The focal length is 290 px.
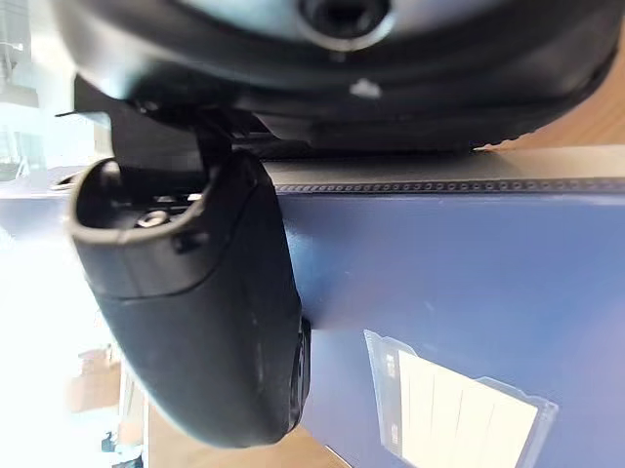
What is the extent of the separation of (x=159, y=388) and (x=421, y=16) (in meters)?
0.081

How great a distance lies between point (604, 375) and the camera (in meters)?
0.065

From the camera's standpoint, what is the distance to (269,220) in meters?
0.069

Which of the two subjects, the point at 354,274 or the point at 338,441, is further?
the point at 338,441

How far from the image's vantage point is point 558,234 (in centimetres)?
5.5

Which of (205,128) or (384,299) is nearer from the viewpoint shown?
(205,128)

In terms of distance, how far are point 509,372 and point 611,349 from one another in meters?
0.023

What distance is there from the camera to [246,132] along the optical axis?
0.063 meters

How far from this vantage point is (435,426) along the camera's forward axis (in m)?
0.109

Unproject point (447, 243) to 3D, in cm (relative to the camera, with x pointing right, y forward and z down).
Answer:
(2.8, 6.5, 0.1)

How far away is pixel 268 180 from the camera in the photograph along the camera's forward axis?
71 mm

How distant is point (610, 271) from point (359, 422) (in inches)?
4.71

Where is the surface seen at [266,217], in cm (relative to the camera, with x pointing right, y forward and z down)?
(-1.2, 6.8, -0.5)

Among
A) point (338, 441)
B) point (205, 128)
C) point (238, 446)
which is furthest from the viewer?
point (338, 441)

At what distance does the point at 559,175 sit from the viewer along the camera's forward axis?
5.6 cm

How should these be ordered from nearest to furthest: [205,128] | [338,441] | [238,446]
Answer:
1. [205,128]
2. [238,446]
3. [338,441]

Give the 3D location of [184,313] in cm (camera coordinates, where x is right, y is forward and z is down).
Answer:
(-2.4, 5.3, 1.3)

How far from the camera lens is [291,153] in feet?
0.289

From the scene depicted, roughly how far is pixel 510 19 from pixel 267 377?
8.4 centimetres

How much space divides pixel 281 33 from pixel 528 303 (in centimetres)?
7.0

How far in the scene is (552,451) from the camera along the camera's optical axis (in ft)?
0.279
